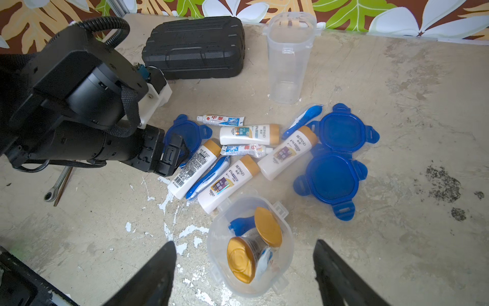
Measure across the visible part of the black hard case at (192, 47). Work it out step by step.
Actual span ≈ 14.2 cm
Endpoints: (192, 19), (194, 78)
Span in the image = √((194 − 192)² + (78 − 19)²) = 59 px
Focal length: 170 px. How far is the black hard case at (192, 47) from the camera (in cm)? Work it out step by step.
Distance from the camera = focal length × actual span / span in the image = 170 × 14.2 / 59 = 40.9 cm
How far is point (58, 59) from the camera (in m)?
0.136
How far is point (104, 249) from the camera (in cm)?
31.6
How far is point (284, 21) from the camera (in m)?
0.286
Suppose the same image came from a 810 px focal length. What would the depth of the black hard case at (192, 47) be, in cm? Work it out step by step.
Distance from the camera = focal length × actual span / span in the image = 810 × 14.2 / 59 = 194.9 cm
